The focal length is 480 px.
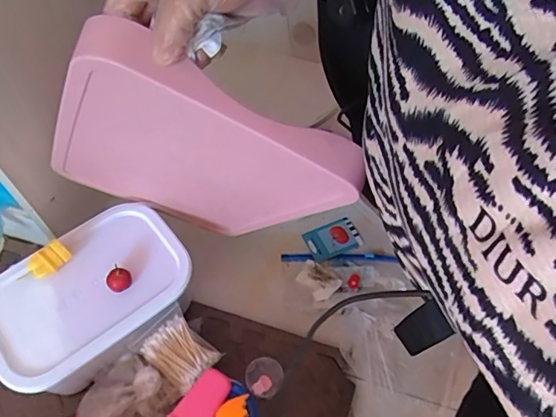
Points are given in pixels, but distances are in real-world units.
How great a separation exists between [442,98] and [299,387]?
0.52m

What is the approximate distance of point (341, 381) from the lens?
670mm

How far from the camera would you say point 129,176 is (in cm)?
58.6

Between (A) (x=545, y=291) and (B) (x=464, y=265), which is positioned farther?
(B) (x=464, y=265)

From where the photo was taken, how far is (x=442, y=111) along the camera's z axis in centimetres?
22.7

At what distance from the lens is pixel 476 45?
0.23 meters

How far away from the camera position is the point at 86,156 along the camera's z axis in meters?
0.55

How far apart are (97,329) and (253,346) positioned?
21.5cm

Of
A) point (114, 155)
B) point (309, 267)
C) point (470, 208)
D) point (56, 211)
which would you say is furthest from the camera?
point (309, 267)

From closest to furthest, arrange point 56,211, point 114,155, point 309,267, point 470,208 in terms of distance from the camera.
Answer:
point 470,208 < point 114,155 < point 56,211 < point 309,267

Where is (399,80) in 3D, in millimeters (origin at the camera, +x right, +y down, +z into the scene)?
(66, -70, 260)

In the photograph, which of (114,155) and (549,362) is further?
(114,155)

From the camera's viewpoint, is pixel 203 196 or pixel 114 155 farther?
pixel 203 196

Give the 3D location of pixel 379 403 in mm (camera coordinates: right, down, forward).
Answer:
(143, 277, 676)

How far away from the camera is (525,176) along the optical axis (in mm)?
183

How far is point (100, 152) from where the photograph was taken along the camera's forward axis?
1.744ft

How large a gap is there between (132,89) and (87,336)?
33.2 cm

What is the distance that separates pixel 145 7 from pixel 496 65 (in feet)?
0.82

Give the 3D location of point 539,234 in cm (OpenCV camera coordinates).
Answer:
(9.8, 1.0, 18.0)

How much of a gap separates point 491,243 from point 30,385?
53.4cm

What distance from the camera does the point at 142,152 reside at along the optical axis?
51.6 centimetres

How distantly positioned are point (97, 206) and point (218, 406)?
38.3 cm

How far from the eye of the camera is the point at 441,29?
23.7 cm
